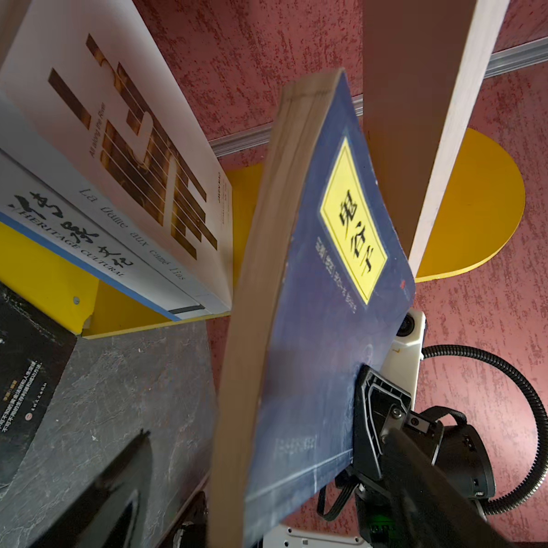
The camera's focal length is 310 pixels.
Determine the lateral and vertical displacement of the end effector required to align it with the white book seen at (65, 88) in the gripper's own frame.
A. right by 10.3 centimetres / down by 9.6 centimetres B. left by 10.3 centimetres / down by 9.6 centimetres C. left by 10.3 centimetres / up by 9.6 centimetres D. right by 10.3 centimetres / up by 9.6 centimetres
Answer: C
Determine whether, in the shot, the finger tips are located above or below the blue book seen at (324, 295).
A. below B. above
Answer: A
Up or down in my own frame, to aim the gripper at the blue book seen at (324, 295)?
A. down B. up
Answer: B
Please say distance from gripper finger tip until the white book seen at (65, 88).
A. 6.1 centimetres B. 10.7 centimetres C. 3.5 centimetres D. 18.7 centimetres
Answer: D
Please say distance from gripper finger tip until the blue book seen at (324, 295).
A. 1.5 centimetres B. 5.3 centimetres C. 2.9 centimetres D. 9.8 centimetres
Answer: B
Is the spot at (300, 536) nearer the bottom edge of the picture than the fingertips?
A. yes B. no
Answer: A
